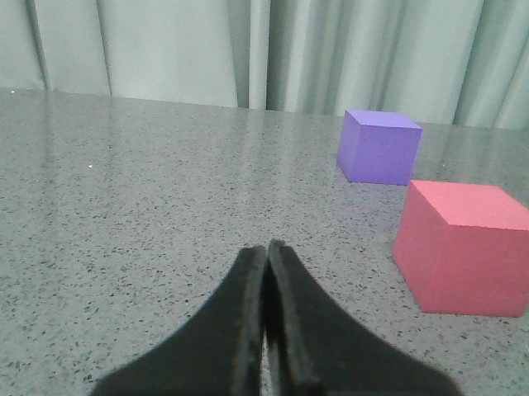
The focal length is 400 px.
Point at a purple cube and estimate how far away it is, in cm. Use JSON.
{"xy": [378, 147], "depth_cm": 39.0}
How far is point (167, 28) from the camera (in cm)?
59.3
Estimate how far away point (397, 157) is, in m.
0.395
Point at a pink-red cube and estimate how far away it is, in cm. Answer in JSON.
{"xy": [463, 245], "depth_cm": 21.8}
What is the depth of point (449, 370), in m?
0.199
